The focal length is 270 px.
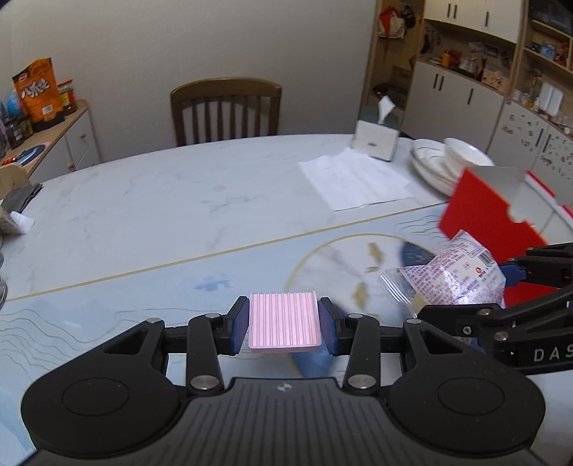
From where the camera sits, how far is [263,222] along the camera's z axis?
341 mm

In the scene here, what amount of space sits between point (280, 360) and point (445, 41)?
9.871 ft

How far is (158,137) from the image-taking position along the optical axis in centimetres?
100.2

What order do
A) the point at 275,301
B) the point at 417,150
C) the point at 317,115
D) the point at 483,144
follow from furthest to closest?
the point at 483,144
the point at 317,115
the point at 417,150
the point at 275,301

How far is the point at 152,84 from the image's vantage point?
840 millimetres

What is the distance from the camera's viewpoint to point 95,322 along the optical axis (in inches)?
8.38

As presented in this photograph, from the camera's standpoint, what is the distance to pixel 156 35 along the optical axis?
0.707 m

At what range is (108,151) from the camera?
0.938m

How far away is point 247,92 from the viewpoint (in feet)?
3.149

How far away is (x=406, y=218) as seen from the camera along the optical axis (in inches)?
14.72

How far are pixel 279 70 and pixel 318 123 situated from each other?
1.155 feet

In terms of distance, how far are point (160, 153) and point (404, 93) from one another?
8.543 feet

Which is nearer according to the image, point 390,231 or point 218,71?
point 390,231

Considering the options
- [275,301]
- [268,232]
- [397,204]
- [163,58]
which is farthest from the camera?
[163,58]

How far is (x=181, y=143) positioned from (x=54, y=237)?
0.856 meters

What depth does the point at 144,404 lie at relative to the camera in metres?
0.047

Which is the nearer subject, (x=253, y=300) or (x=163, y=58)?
(x=253, y=300)

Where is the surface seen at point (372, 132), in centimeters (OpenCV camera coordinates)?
(17.4, -21.0, 48.0)

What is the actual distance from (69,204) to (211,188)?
0.845ft

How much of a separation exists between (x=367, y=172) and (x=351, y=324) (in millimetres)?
402

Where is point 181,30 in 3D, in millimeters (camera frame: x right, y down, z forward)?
(-391, -793, 735)

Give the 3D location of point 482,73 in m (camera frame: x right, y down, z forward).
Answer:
(1.693, -1.412, 1.475)

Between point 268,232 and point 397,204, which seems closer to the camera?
point 268,232
